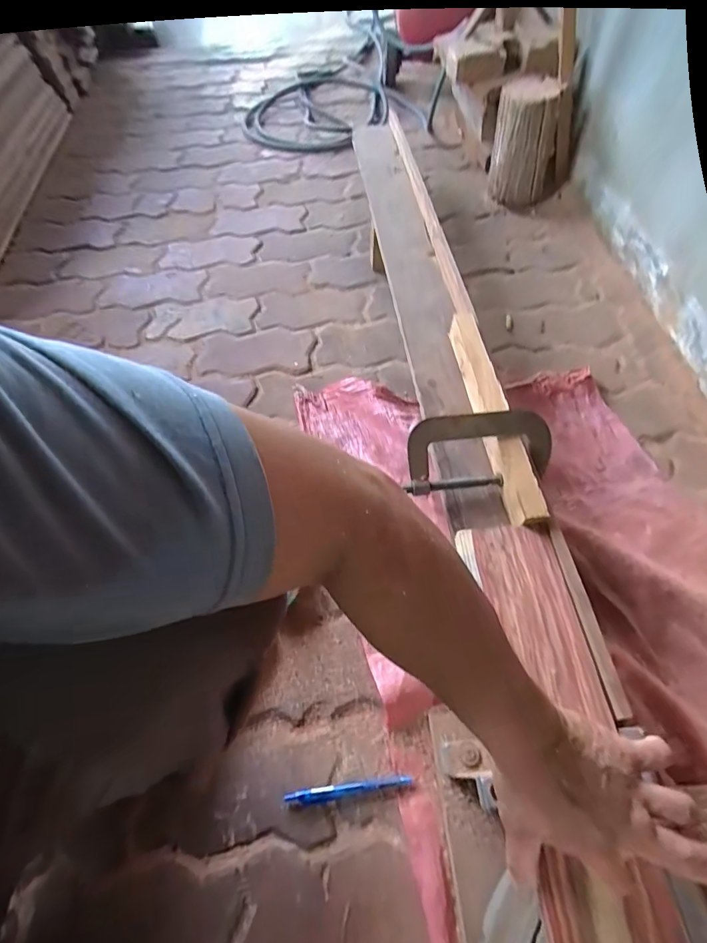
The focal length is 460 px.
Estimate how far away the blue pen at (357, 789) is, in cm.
50.1
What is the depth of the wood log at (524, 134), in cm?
106.5
